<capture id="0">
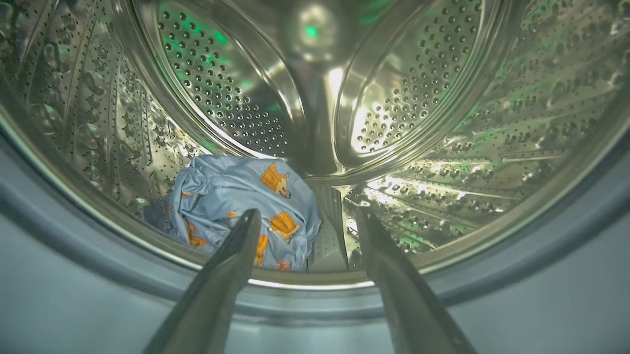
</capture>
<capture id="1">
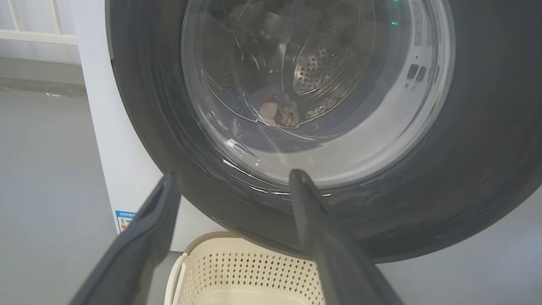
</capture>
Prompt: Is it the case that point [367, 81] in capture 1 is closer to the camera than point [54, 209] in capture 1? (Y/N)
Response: Y

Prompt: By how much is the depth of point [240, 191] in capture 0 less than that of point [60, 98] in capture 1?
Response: 68.7 cm

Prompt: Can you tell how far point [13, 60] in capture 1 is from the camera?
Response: about 94.9 cm

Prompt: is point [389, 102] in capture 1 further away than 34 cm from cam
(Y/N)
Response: Y

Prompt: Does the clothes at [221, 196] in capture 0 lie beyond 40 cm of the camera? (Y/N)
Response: N

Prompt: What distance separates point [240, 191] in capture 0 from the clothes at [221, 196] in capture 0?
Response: about 2.0 cm

